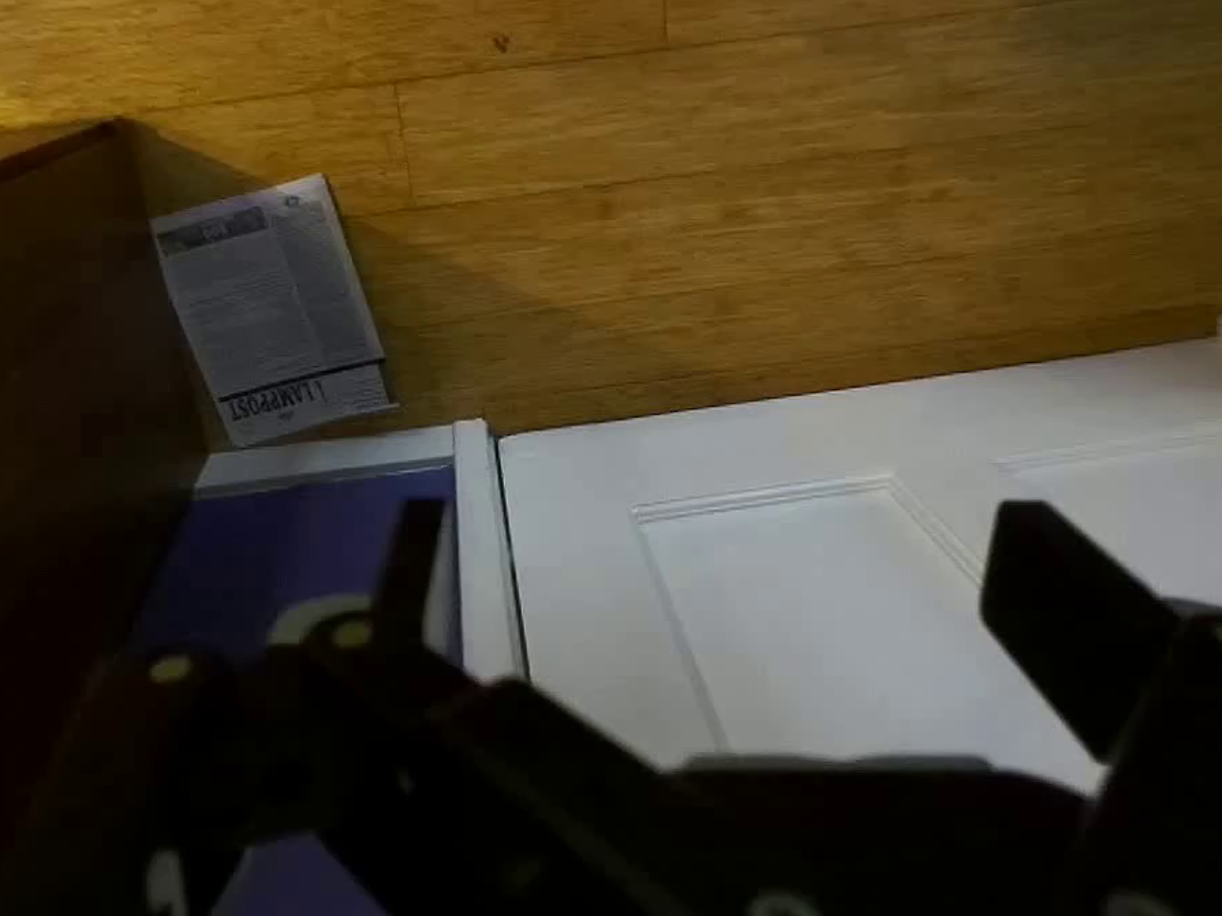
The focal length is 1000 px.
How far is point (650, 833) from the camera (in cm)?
7.7
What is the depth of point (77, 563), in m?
0.813
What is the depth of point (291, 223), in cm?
109.1
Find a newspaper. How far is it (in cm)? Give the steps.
Position in the image: (275, 316)
Edge pixels: (234, 195), (310, 427)
Span in the image = √((310 − 234)² + (427 − 195)²) = 244 px
Physical span ≈ 27.9 cm
Distance from the camera = focal length × physical span ÷ span in the image = 1000 × 27.9 ÷ 244 = 114.3 cm
